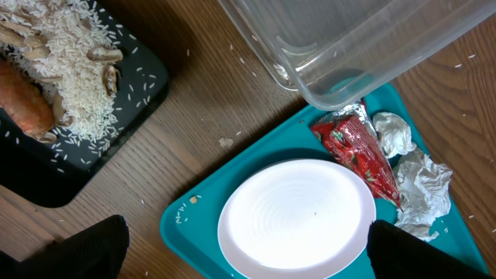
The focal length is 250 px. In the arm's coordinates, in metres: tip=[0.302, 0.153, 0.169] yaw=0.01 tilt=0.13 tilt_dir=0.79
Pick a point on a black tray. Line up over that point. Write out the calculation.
Black tray: at (49, 187)
Going straight down, the gripper lands at: (232, 111)
Error right in the image ≈ -0.190 m
Error up in the image ≈ -0.072 m
Image right, in the arm's axes = (cos(yaw), sin(yaw)) = (cos(0.01), sin(0.01)) = (1.000, 0.010)
Image up, in the arm's axes = (-sin(yaw), cos(yaw)) = (-0.010, 1.000)
Move = error right * image right + error up * image up = -0.190 * (1.000, 0.010) + (-0.072) * (-0.010, 1.000) = (-0.189, -0.074) m
New position = tip + move = (0.302, 0.153) + (-0.189, -0.074) = (0.113, 0.079) m
Length of the move = sqrt((-0.189)^2 + (-0.074)^2) = 0.203 m
Lined up before moving (within 0.02 m)? 0.203 >= 0.02, so no
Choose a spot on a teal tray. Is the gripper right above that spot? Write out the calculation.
Teal tray: at (290, 142)
Going straight down, the gripper lands at: (232, 111)
Error right in the image ≈ 0.061 m
Error up in the image ≈ -0.035 m
Image right, in the arm's axes = (cos(yaw), sin(yaw)) = (cos(0.01), sin(0.01)) = (1.000, 0.010)
Image up, in the arm's axes = (-sin(yaw), cos(yaw)) = (-0.010, 1.000)
Move = error right * image right + error up * image up = 0.061 * (1.000, 0.010) + (-0.035) * (-0.010, 1.000) = (0.061, -0.034) m
New position = tip + move = (0.302, 0.153) + (0.061, -0.034) = (0.363, 0.119) m
Length of the move = sqrt(0.061^2 + (-0.034)^2) = 0.070 m
Lined up (within 0.02 m)? 0.070 >= 0.02, so no
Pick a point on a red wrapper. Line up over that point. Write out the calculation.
Red wrapper: at (345, 138)
Going straight down, the gripper lands at: (232, 111)
Error right in the image ≈ 0.109 m
Error up in the image ≈ -0.020 m
Image right, in the arm's axes = (cos(yaw), sin(yaw)) = (cos(0.01), sin(0.01)) = (1.000, 0.010)
Image up, in the arm's axes = (-sin(yaw), cos(yaw)) = (-0.010, 1.000)
Move = error right * image right + error up * image up = 0.109 * (1.000, 0.010) + (-0.020) * (-0.010, 1.000) = (0.109, -0.019) m
New position = tip + move = (0.302, 0.153) + (0.109, -0.019) = (0.411, 0.134) m
Length of the move = sqrt(0.109^2 + (-0.019)^2) = 0.111 m
Lined up before moving (within 0.02 m)? 0.111 >= 0.02, so no
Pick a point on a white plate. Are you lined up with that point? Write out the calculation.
White plate: at (298, 213)
Going straight down, the gripper lands at: (232, 111)
Error right in the image ≈ 0.077 m
Error up in the image ≈ -0.126 m
Image right, in the arm's axes = (cos(yaw), sin(yaw)) = (cos(0.01), sin(0.01)) = (1.000, 0.010)
Image up, in the arm's axes = (-sin(yaw), cos(yaw)) = (-0.010, 1.000)
Move = error right * image right + error up * image up = 0.077 * (1.000, 0.010) + (-0.126) * (-0.010, 1.000) = (0.078, -0.125) m
New position = tip + move = (0.302, 0.153) + (0.078, -0.125) = (0.380, 0.028) m
Length of the move = sqrt(0.078^2 + (-0.125)^2) = 0.147 m
Lined up (within 0.02 m)? 0.147 >= 0.02, so no
